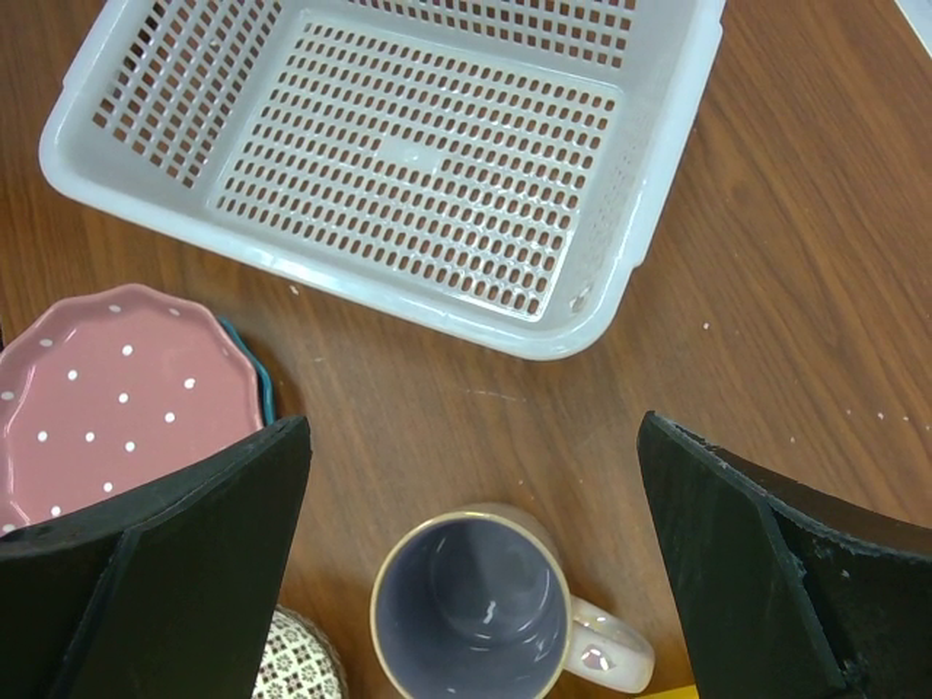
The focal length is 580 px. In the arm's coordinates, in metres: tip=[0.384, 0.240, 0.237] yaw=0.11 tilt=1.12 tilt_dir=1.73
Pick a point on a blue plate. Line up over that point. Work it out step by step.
Blue plate: at (267, 391)
Where the gripper would land: (510, 468)
Offset right in the image ~ -0.155 m
Offset up in the image ~ 0.048 m
Image right, in the arm's axes = (cos(yaw), sin(yaw)) = (cos(0.11), sin(0.11)) = (0.994, 0.110)
Image up, in the arm's axes = (-sin(yaw), cos(yaw)) = (-0.110, 0.994)
Move = offset right * image right + offset up * image up = -0.155 * (0.994, 0.110) + 0.048 * (-0.110, 0.994) = (-0.159, 0.031) m
Target = tip + move = (0.384, 0.240) + (-0.159, 0.031) = (0.225, 0.271) m
Distance to move = sqrt((-0.159)**2 + 0.031**2) = 0.162 m
Lined up already (within 0.02 m)? 0.162 >= 0.02, so no
